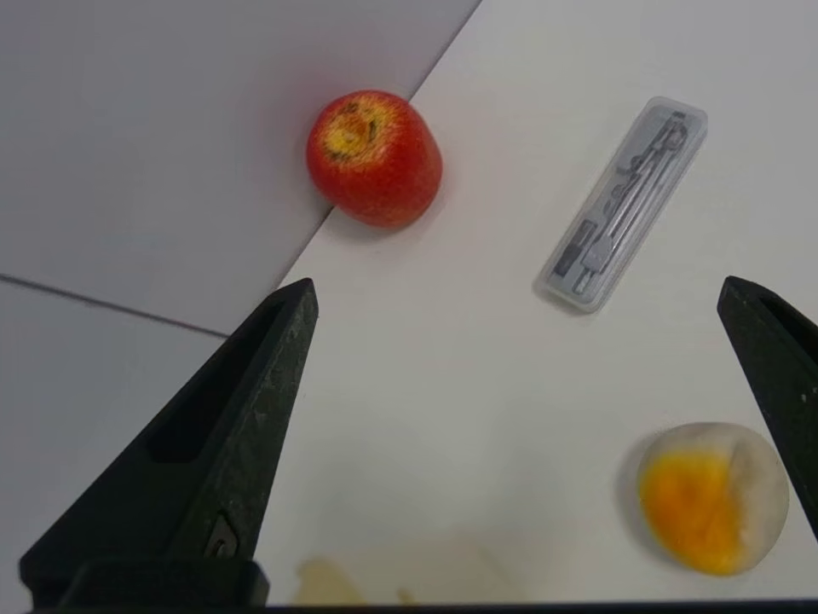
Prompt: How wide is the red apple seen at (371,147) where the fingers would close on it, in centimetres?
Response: 8.3 cm

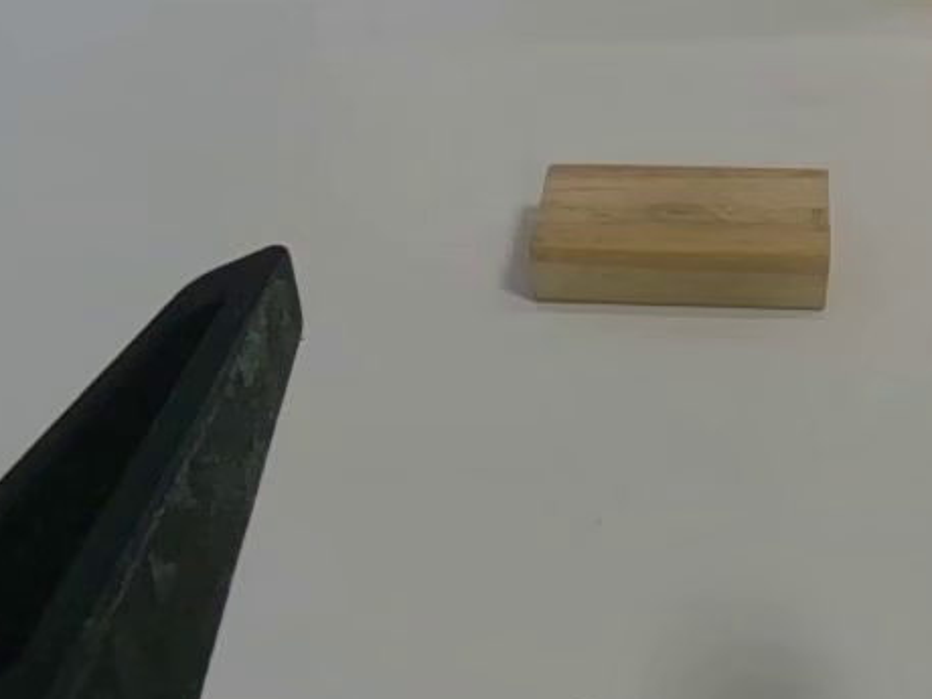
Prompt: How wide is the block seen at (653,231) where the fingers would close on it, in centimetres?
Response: 3.1 cm

